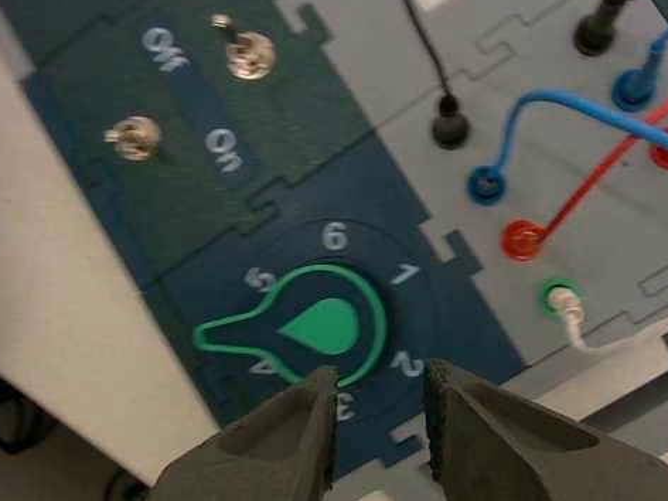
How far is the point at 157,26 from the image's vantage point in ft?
0.764

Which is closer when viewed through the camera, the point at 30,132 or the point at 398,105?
the point at 398,105

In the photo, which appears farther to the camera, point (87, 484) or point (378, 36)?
point (87, 484)

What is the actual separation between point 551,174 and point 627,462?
0.454ft

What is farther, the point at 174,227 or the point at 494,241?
the point at 174,227

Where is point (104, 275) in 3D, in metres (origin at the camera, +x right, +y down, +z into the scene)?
(-0.126, 0.014, 0.332)

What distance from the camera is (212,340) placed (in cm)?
20.4

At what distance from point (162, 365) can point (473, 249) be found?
0.193 m

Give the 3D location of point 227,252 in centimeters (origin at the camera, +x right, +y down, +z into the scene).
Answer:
(-4.0, 0.1, 22.5)

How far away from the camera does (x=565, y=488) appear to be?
0.075m

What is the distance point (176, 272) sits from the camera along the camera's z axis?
0.229 meters

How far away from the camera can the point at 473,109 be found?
210 millimetres

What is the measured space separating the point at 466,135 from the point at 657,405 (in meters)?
0.113

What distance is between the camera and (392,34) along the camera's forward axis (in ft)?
0.711

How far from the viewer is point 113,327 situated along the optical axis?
33.0 cm

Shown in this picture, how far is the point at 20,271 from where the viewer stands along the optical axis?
343 millimetres

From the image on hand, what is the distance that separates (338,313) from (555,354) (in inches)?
2.97

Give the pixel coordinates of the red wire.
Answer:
(603, 167)
